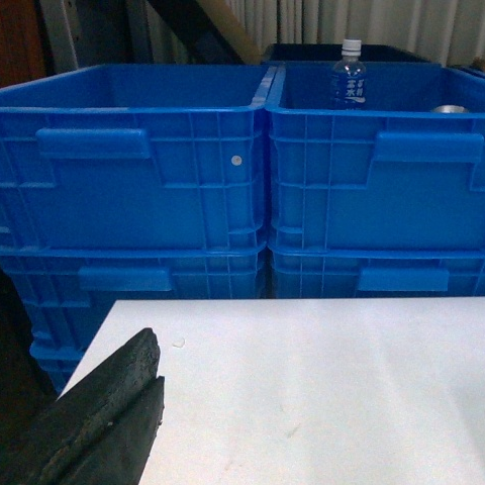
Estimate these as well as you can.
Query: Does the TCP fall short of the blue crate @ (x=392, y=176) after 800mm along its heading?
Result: No
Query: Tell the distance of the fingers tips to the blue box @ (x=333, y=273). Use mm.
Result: 381
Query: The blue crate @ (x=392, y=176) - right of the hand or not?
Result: Yes
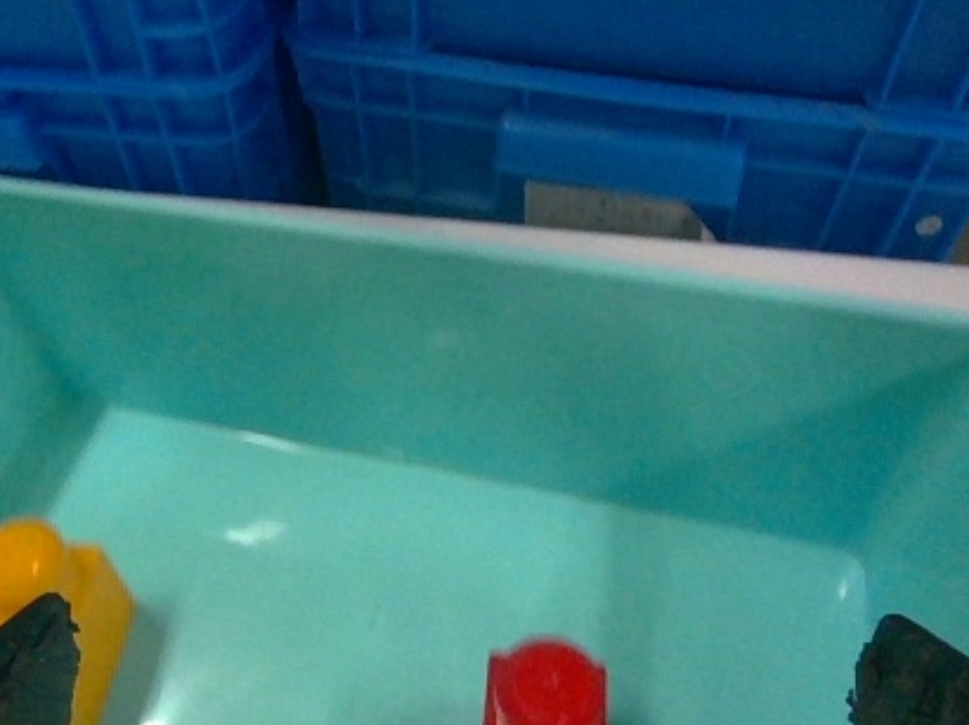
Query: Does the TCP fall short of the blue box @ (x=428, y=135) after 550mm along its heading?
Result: No
